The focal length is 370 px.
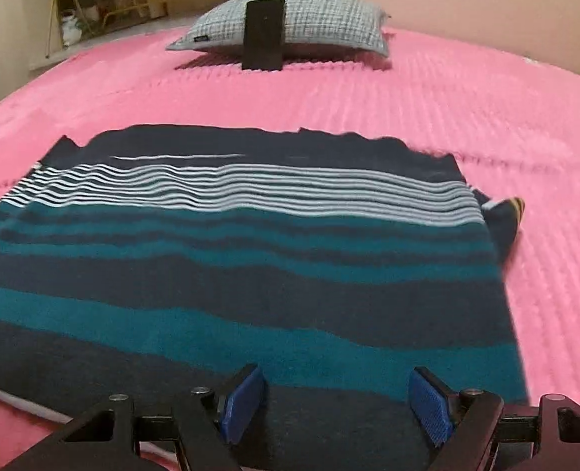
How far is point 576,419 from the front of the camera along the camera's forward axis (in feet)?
0.206

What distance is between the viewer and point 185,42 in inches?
28.99

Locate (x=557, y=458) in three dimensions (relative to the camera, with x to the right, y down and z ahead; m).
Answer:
(0.051, 0.041, 0.048)

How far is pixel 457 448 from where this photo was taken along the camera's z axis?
61mm

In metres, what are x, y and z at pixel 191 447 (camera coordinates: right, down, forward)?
(-0.021, 0.042, 0.065)

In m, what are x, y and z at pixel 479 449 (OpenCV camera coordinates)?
(0.038, 0.042, 0.060)

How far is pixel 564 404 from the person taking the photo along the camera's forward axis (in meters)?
0.068

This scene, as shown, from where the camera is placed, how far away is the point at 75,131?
573 mm

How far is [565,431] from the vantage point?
63mm

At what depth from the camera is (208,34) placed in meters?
0.716

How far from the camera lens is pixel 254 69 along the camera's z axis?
709 millimetres

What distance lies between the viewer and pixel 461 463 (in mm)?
56
